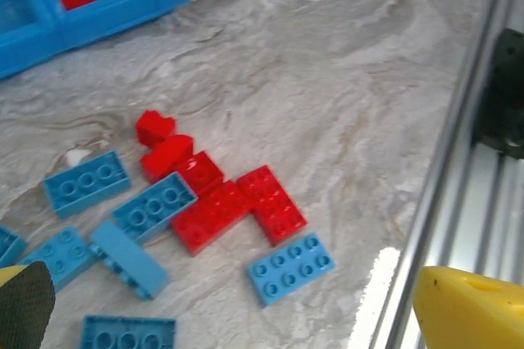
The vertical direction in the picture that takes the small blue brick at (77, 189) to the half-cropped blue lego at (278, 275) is down.
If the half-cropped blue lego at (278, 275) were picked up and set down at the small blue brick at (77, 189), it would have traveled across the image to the left.
